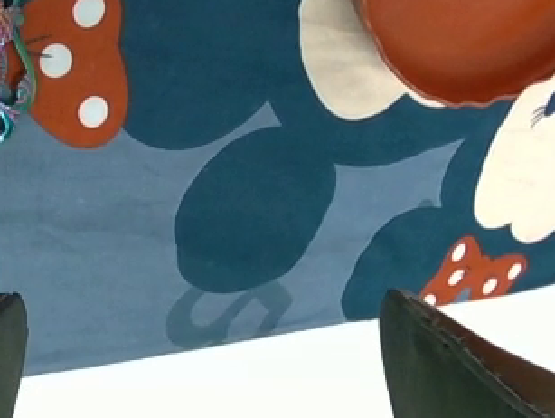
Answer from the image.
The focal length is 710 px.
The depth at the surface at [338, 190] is 29.0 cm.
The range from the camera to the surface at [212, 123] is 23.5 cm.
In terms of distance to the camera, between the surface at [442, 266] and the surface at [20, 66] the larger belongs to the surface at [442, 266].
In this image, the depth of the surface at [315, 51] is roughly 24.6 cm.
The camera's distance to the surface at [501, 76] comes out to 29.4 cm.
